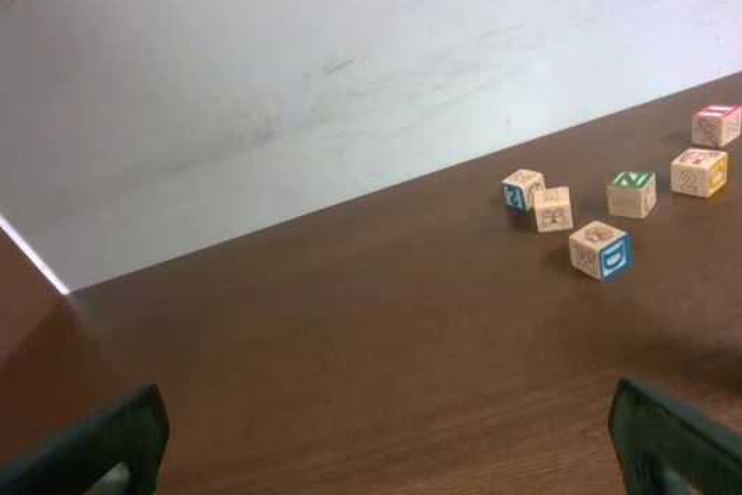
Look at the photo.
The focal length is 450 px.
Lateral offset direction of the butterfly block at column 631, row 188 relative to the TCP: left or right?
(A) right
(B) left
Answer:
A
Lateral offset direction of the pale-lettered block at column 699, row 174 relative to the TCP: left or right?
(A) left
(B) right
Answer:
B
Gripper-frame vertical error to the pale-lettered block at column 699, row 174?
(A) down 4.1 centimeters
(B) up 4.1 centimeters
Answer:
A
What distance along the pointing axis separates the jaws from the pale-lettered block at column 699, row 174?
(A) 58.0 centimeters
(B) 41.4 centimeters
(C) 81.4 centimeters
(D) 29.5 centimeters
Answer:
D
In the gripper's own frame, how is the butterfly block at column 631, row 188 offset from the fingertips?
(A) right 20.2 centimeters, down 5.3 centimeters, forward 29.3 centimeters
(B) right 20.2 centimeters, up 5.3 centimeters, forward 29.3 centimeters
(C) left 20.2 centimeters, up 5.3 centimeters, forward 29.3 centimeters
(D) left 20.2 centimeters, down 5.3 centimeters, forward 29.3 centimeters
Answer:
A
